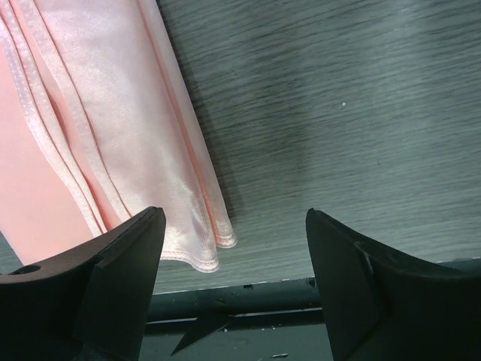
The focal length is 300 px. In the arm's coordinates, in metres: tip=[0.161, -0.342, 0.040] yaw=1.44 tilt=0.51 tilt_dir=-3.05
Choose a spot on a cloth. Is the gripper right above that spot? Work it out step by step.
Cloth: at (102, 143)
Spot straight below the gripper: (240, 195)
Gap right in the image ≈ -0.078 m
Gap up in the image ≈ 0.030 m
Image right, in the arm's axes = (cos(yaw), sin(yaw)) = (cos(1.44), sin(1.44)) = (0.130, 0.991)
Image up, in the arm's axes = (-sin(yaw), cos(yaw)) = (-0.991, 0.130)
Move = gap right * image right + gap up * image up = -0.078 * (0.130, 0.991) + 0.030 * (-0.991, 0.130) = (-0.040, -0.073) m
New position = tip + move = (0.161, -0.342) + (-0.040, -0.073) = (0.121, -0.415) m
Distance to move = sqrt((-0.040)^2 + (-0.073)^2) = 0.083 m
Lined up (within 0.02 m)? 0.083 >= 0.02, so no
